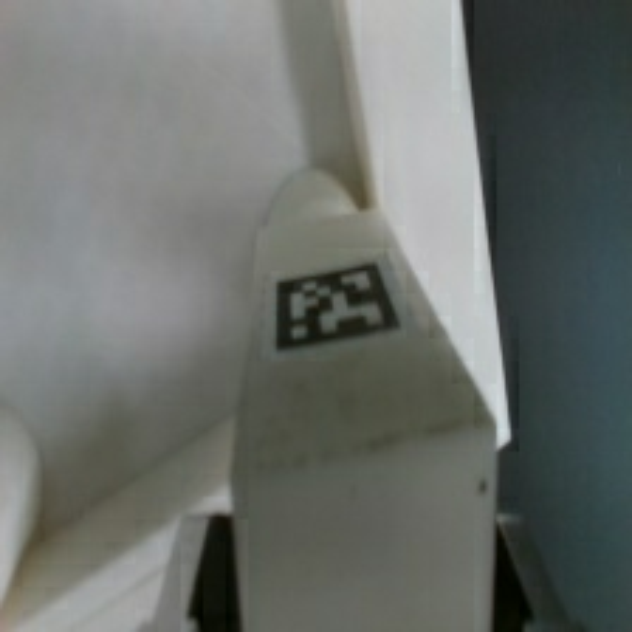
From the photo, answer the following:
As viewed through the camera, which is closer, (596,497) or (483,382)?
(483,382)

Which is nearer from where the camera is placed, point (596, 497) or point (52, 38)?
point (52, 38)

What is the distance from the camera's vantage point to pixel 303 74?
134mm

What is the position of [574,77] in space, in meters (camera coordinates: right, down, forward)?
(0.083, -0.043, 0.146)

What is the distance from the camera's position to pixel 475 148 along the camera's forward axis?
118 mm

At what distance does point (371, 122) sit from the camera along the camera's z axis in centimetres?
11.4

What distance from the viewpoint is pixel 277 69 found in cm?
13.3

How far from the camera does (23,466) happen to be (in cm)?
14.0

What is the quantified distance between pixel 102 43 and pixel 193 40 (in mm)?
25

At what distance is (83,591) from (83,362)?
0.04 metres

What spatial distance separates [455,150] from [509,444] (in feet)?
0.28

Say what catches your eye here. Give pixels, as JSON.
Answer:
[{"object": "leg", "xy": [362, 424]}]

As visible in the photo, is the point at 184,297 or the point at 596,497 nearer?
the point at 184,297

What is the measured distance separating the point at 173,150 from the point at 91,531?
0.07 meters

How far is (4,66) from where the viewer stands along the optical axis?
0.12 meters

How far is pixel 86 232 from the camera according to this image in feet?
0.45

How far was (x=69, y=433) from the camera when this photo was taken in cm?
14.7

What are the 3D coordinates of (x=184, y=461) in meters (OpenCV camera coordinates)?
(-0.044, 0.028, 0.146)
